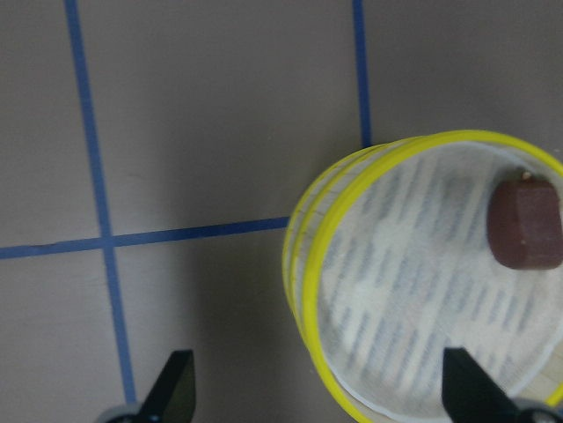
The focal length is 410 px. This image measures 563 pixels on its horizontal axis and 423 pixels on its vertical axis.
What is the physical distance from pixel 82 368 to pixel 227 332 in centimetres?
13.3

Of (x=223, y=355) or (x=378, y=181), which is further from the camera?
(x=223, y=355)

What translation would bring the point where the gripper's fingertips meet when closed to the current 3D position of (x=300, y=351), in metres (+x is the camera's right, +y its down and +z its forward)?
(0.003, 0.077, 0.231)

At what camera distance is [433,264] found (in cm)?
30.7

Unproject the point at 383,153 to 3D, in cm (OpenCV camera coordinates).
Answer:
(6.4, -3.7, 26.7)

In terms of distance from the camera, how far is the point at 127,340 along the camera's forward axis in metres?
0.369

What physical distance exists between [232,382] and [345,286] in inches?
6.59

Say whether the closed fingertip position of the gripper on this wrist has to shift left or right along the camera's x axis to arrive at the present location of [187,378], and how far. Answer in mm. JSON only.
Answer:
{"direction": "left", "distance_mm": 45}

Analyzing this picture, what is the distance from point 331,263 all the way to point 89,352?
0.785 ft

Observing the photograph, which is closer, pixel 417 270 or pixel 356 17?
pixel 417 270

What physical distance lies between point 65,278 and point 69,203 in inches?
2.60

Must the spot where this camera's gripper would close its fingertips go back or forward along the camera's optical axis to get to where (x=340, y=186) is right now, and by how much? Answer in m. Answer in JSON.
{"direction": "forward", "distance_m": 0.115}

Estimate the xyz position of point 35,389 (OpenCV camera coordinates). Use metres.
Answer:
(-0.224, 0.160, 0.363)

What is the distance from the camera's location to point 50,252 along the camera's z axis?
352 mm

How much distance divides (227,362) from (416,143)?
263mm

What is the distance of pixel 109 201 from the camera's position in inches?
13.92

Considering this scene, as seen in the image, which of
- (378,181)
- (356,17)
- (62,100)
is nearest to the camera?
(378,181)

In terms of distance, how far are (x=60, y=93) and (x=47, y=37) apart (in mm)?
46

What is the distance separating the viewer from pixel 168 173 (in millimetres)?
358

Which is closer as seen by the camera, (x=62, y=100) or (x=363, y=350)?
(x=363, y=350)

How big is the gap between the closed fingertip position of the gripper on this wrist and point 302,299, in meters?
0.102

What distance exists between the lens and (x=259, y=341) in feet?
1.265

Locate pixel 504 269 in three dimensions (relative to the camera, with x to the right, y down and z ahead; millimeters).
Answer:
(170, 45, 315)

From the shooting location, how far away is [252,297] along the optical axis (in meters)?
0.380

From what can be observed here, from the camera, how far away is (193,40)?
0.349 metres

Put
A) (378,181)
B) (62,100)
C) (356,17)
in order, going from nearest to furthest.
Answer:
(378,181) < (62,100) < (356,17)

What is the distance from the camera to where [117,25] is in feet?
1.115
